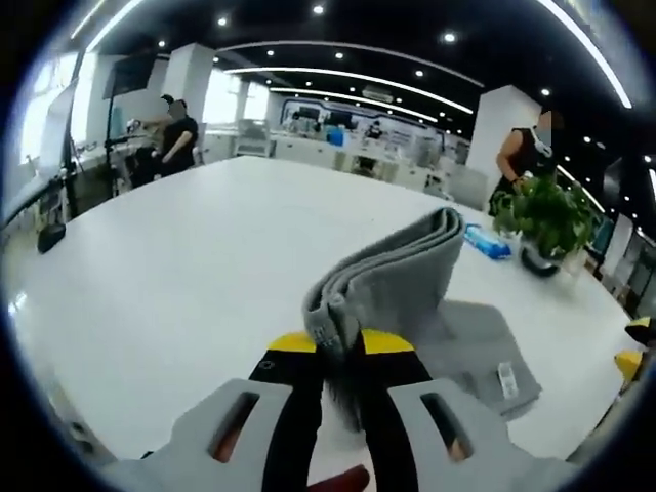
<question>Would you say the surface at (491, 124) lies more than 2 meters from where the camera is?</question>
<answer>Yes.</answer>
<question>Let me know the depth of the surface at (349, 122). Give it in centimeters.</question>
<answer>Roughly 507.0 centimeters.</answer>
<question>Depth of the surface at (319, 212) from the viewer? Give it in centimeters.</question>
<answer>Roughly 52.5 centimeters.</answer>
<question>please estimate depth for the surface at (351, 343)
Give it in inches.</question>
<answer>Roughly 4.2 inches.</answer>
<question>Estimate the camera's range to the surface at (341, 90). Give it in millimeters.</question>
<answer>Roughly 4800 millimeters.</answer>
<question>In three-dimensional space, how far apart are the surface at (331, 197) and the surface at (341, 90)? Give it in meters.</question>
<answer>Roughly 5.618 meters.</answer>
